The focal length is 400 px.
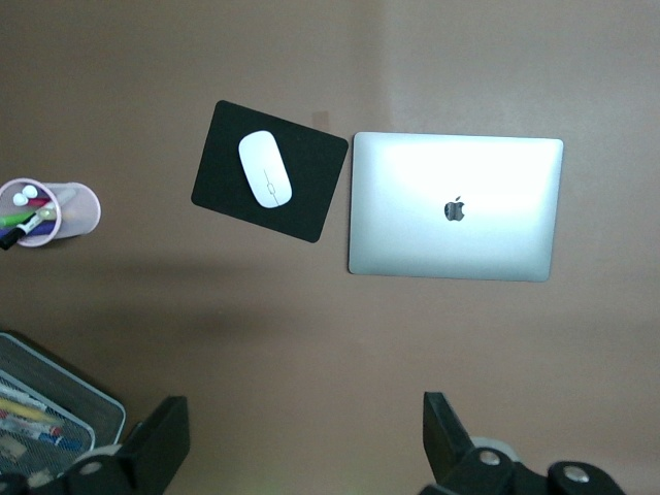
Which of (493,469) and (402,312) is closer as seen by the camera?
(493,469)

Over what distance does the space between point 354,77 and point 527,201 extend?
311 mm

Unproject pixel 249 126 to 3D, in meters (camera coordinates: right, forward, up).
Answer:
(-0.124, 0.589, 0.186)

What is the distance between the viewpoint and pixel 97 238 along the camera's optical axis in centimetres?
62.5

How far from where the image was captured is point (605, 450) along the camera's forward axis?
0.64m

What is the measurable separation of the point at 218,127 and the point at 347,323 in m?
0.36

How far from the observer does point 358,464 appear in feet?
2.17

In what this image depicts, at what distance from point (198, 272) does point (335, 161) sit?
0.899ft

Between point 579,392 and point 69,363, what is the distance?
0.83 meters

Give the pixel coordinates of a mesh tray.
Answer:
(41, 411)

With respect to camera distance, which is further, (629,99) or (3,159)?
(3,159)

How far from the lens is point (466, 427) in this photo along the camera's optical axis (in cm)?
64.4

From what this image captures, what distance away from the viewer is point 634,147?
0.57m

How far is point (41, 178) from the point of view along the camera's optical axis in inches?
24.19

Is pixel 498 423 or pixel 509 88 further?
pixel 498 423

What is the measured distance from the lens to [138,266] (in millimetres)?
628

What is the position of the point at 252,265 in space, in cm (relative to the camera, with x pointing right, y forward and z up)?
(-12.6, 62.1, -2.1)

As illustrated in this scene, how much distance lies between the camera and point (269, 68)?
0.58 meters
